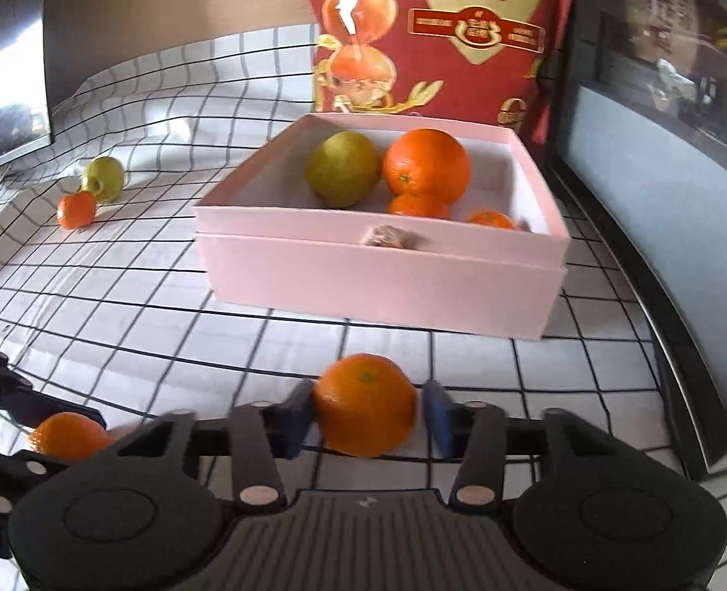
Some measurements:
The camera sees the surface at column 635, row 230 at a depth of 19.8 centimeters.
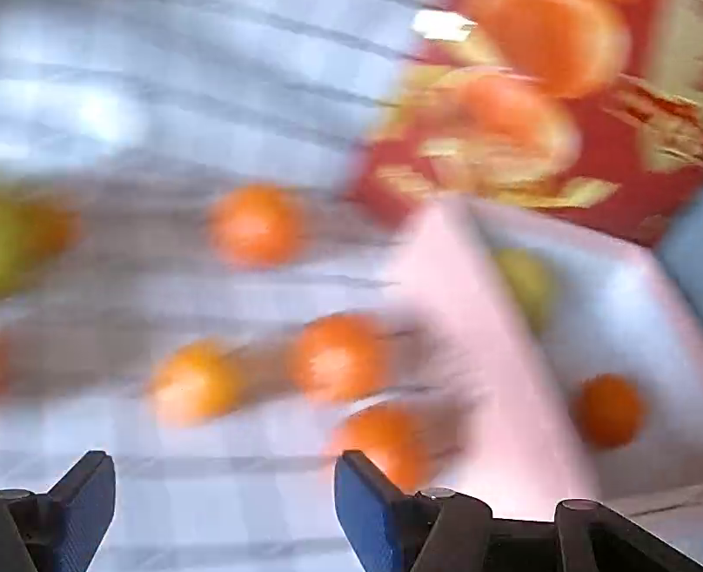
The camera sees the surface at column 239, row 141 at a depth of 37.3 centimeters.
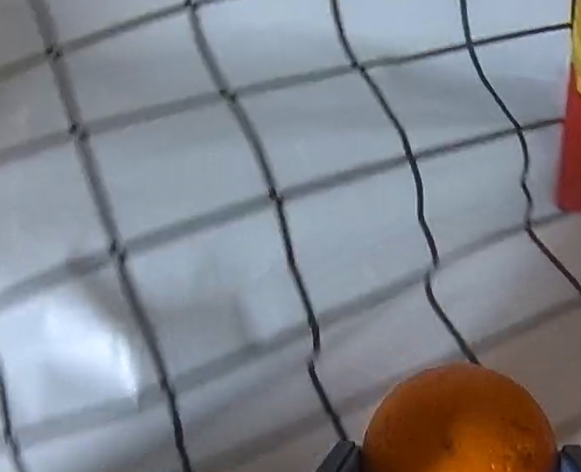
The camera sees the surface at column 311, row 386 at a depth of 19.5 centimeters.
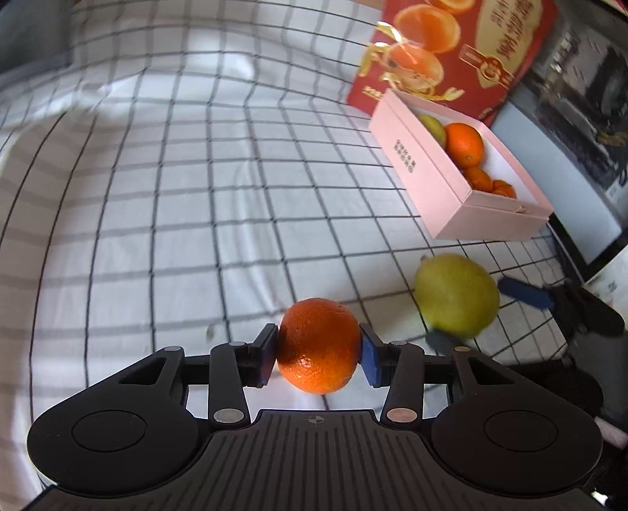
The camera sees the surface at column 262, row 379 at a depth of 9.7 centimeters.
